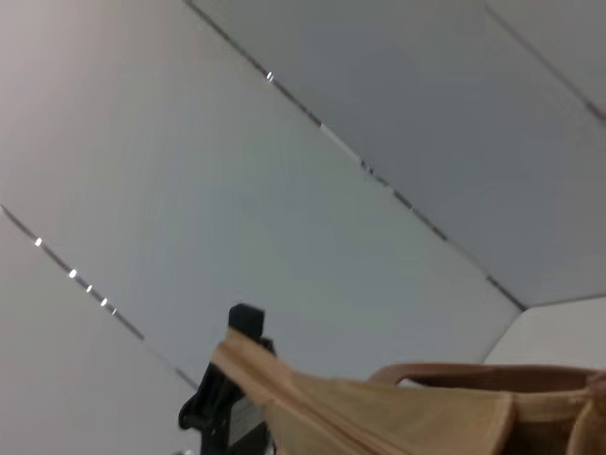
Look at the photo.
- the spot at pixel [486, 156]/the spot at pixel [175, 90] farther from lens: The spot at pixel [175, 90]
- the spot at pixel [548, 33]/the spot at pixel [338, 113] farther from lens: The spot at pixel [338, 113]
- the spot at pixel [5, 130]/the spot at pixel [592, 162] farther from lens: The spot at pixel [5, 130]
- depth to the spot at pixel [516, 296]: 833 mm
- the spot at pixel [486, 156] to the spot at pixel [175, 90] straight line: 446 mm
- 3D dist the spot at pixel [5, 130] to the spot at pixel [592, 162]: 720 mm
